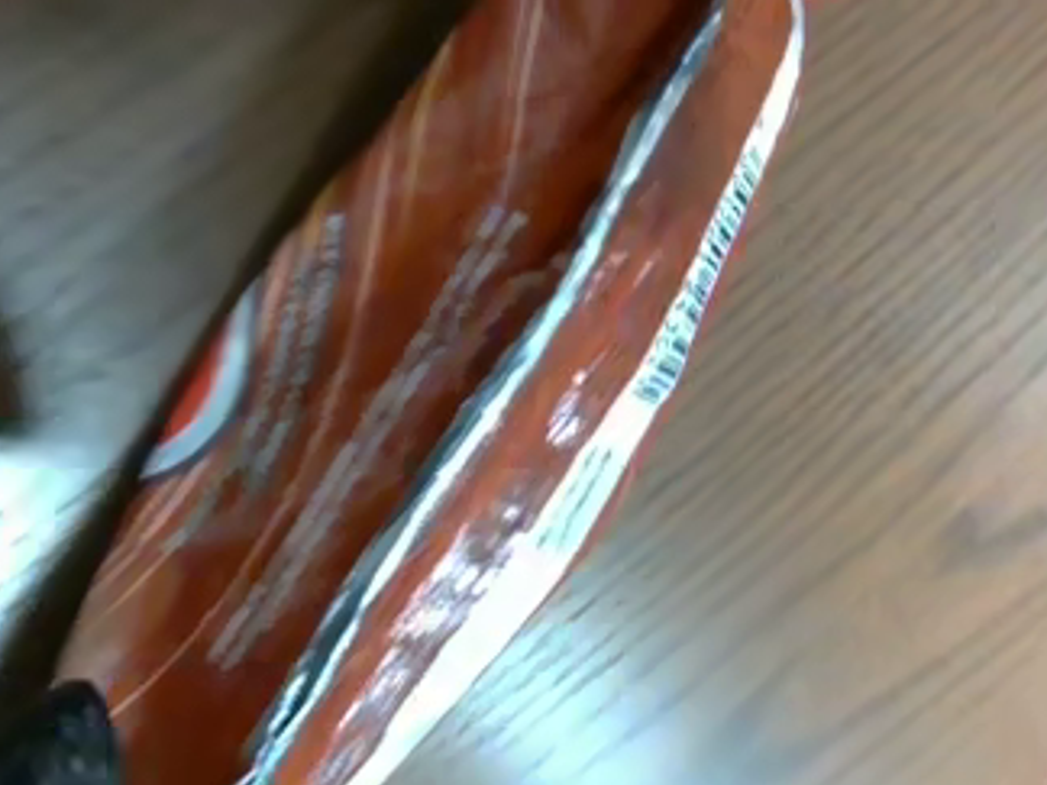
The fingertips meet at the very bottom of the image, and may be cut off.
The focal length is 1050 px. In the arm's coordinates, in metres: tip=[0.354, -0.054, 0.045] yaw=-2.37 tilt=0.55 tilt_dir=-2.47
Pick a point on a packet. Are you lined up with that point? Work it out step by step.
Packet: pixel (418, 408)
Where the gripper would land: (453, 619)
Gap right in the image ≈ 0.002 m
Gap up in the image ≈ 0.021 m
Image right, in the arm's axes = (cos(yaw), sin(yaw)) = (cos(-2.37), sin(-2.37)) = (-0.717, -0.697)
Image up, in the arm's axes = (-sin(yaw), cos(yaw)) = (0.697, -0.717)
Move = gap right × image right + gap up × image up = 0.002 × (-0.717, -0.697) + 0.021 × (0.697, -0.717) = (0.013, -0.016) m
Target = tip + move = (0.354, -0.054) + (0.013, -0.016) = (0.367, -0.070) m
Length of the move = √(0.013² + (-0.016)²) = 0.021 m
Lined up (within 0.02 m)? 0.021 ≥ 0.02, so no
